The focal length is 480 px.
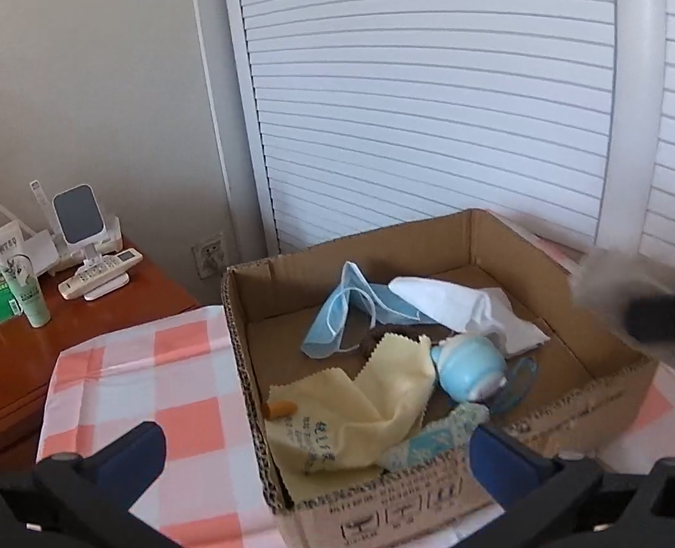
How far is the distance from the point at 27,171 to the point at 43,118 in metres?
0.10

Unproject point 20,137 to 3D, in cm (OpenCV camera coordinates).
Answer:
(-56.3, -25.9, 69.4)

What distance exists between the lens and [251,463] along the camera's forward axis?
1.019 feet

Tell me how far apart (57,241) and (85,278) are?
0.594ft

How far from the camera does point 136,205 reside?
911mm

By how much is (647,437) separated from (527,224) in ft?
1.14

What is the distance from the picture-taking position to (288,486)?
9.85 inches

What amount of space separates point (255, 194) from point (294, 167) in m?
0.18

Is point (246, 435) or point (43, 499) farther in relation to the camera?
point (246, 435)

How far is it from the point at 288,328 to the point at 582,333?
24.7 cm

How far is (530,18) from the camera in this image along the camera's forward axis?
1.454 ft

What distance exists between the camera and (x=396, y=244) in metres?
0.44

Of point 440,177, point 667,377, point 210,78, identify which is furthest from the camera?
point 210,78

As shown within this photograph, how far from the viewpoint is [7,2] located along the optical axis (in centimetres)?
58.2

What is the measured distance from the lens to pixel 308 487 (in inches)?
10.15

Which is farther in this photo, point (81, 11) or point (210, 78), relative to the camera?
point (210, 78)

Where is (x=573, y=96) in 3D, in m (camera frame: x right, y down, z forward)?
(0.258, -0.198, 0.450)

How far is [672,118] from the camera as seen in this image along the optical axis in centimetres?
34.5

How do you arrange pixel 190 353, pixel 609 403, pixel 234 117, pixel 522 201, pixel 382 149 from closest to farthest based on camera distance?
1. pixel 609 403
2. pixel 190 353
3. pixel 522 201
4. pixel 382 149
5. pixel 234 117

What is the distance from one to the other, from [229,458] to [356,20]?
61.0 cm

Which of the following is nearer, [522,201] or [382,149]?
[522,201]

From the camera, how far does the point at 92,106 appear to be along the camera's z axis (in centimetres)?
77.2

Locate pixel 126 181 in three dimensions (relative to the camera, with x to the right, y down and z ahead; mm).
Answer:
(-418, -191, 877)
